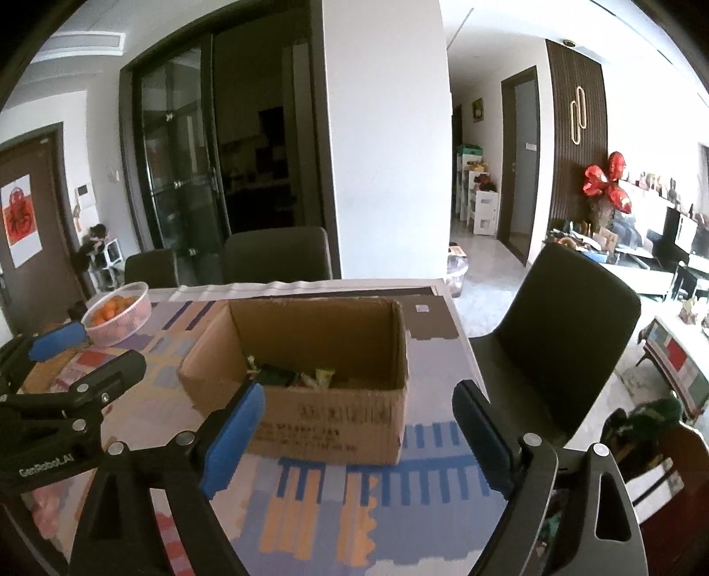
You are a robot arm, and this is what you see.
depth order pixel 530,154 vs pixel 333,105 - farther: Pixel 530,154.
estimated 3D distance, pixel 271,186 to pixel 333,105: 2 ft.
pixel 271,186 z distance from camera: 5 ft.
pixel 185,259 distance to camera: 6 ft.
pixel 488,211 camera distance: 10 ft.
